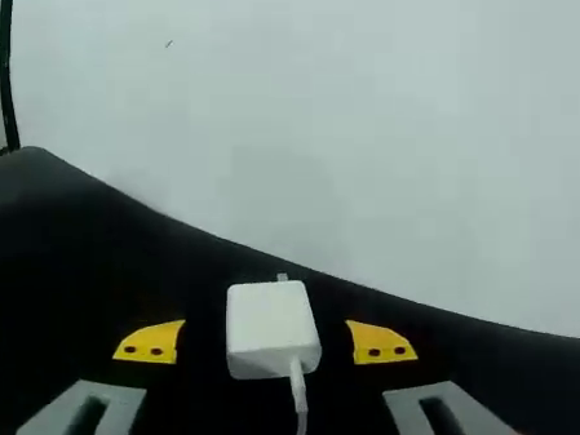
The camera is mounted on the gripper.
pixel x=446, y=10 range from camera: 9.2 centimeters
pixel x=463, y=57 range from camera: 10.1 centimeters
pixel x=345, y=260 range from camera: 18.9 centimeters
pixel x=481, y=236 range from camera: 13.8 centimeters
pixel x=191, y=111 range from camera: 18.9 centimeters
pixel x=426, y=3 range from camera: 9.4 centimeters
